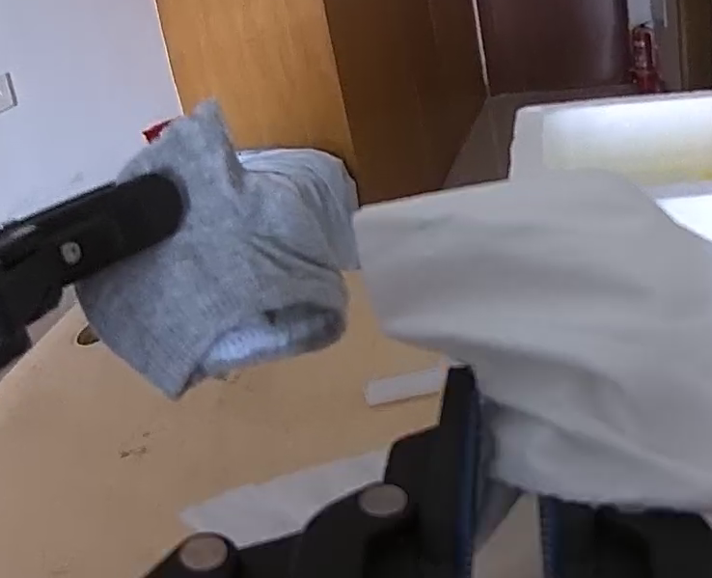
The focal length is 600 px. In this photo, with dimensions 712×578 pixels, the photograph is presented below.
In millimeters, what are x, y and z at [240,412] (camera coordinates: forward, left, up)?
(456, 93, -97)

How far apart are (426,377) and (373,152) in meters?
1.565

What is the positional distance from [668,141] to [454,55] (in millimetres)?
2921

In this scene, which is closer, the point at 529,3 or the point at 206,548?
the point at 206,548

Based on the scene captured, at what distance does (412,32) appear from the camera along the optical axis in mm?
2310

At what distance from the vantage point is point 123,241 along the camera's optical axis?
0.488ft

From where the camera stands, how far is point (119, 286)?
0.159 metres

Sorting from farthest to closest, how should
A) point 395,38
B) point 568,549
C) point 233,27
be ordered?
point 395,38, point 233,27, point 568,549

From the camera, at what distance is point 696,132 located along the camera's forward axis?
0.356 m

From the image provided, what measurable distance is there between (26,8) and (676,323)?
1.623 m

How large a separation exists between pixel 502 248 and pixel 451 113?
9.788ft

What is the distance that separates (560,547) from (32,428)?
562 millimetres

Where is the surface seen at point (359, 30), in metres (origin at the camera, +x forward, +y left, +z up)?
(1.776, 0.017, 0.819)

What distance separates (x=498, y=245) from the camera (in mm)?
97

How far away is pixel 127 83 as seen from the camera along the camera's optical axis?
63.76 inches

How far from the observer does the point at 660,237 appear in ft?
0.286

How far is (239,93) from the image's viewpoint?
1773 mm

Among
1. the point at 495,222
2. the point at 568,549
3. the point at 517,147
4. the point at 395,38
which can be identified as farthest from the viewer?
the point at 395,38

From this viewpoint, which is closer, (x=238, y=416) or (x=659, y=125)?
(x=659, y=125)

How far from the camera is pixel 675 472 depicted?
71mm

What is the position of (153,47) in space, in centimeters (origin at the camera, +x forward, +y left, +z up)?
(171.2, 68.4, 73.3)

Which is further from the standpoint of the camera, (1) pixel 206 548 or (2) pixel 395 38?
(2) pixel 395 38

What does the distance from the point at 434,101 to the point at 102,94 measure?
1576 mm
